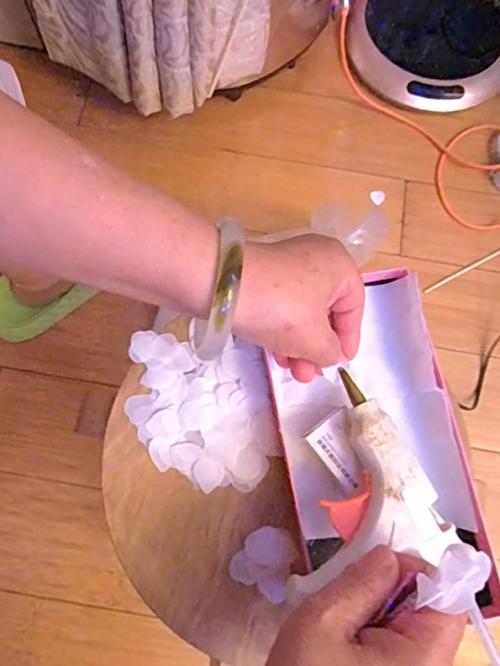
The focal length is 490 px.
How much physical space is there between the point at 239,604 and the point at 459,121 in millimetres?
753

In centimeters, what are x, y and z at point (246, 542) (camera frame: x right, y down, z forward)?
(-0.3, 13.7, 33.0)

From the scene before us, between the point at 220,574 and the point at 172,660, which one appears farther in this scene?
the point at 172,660

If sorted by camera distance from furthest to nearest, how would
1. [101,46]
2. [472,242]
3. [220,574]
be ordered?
[472,242], [101,46], [220,574]

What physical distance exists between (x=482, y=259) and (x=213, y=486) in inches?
22.33

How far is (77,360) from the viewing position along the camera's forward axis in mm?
661

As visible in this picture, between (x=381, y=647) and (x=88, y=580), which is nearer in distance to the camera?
(x=381, y=647)

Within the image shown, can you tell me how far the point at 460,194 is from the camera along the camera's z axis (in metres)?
0.746

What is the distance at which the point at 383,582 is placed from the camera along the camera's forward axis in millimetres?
255

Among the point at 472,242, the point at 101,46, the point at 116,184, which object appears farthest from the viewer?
the point at 472,242

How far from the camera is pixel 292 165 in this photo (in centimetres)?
75.7

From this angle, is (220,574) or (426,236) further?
(426,236)

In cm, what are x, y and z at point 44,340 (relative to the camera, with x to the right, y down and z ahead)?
(-27.8, 1.0, 66.1)

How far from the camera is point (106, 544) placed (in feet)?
1.967

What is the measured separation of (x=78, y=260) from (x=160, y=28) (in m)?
0.418

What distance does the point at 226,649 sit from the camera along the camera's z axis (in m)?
0.316

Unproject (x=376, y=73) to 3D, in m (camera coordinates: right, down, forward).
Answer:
(0.201, -0.412, 0.775)

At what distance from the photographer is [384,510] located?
0.970 ft

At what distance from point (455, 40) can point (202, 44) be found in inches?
18.23

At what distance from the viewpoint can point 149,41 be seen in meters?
0.542

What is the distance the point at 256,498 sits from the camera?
0.340 metres

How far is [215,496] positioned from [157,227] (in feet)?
0.634

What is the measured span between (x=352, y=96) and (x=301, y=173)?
0.500ft
